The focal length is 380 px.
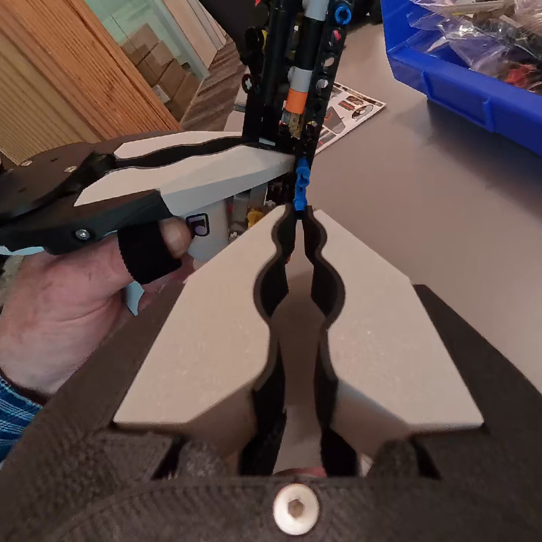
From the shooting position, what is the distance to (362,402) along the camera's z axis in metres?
0.07

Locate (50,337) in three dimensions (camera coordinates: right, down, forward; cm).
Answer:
(-11.8, 3.5, 22.0)

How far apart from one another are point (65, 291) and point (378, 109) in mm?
315

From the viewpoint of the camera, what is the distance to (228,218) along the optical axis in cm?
19.9

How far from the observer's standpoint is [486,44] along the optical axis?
0.25 meters

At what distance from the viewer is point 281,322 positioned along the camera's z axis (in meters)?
0.26

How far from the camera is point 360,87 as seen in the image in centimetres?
41.4

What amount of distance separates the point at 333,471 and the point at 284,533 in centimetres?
15.0

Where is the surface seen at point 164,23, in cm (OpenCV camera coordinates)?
(-110.0, -261.6, 393.5)

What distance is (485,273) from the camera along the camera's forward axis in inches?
7.93

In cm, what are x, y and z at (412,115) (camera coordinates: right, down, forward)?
(12.9, -14.3, 32.9)

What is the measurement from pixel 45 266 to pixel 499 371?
211 millimetres

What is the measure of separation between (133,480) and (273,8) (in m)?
0.14

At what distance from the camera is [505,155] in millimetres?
243

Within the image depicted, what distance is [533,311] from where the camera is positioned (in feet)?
0.58

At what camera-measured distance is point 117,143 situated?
222 mm

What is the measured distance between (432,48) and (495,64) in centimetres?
8.0
